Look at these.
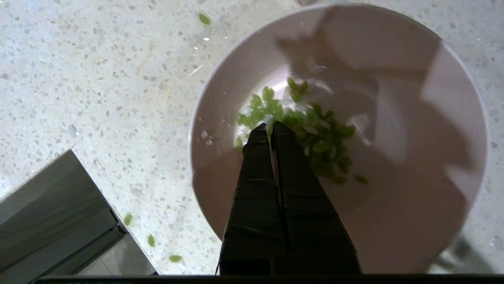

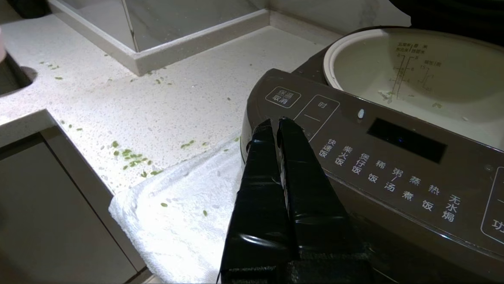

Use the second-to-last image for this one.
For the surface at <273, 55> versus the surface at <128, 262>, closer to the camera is the surface at <273, 55>.
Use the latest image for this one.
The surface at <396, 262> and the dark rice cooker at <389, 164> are 5.2 centimetres apart.
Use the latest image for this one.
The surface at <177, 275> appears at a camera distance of 29.2 centimetres.
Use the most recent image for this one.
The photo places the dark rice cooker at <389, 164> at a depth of 15.6 centimetres.
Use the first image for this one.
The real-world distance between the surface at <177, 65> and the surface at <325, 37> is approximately 8.4 centimetres.
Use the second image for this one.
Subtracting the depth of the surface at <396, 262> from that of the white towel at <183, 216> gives 19.9 centimetres.
